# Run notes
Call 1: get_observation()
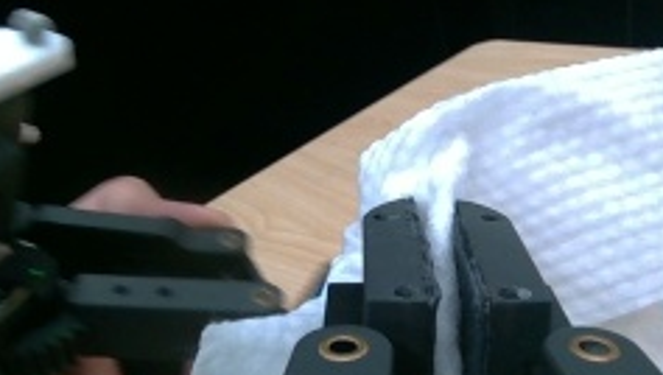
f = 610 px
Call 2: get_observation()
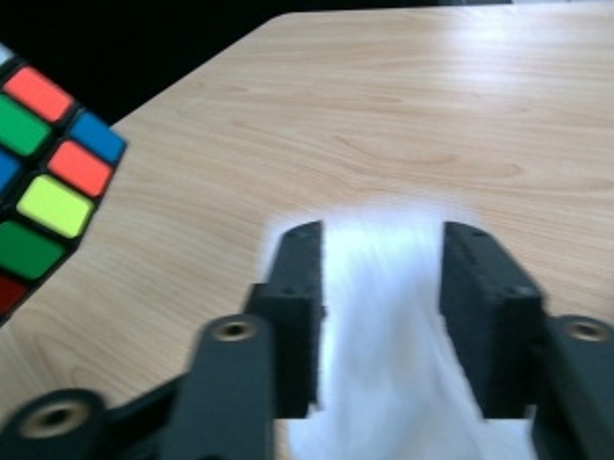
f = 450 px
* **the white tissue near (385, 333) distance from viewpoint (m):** 0.2
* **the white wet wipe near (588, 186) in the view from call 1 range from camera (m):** 0.1
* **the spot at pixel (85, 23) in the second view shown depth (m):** 1.0
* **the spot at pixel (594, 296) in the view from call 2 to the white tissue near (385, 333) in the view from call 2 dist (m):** 0.1
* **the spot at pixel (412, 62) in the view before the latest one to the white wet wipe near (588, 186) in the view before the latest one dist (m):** 1.4
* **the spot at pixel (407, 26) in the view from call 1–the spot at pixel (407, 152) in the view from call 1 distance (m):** 1.4
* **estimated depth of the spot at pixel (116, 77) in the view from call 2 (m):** 1.1
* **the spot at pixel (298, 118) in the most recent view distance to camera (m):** 0.4
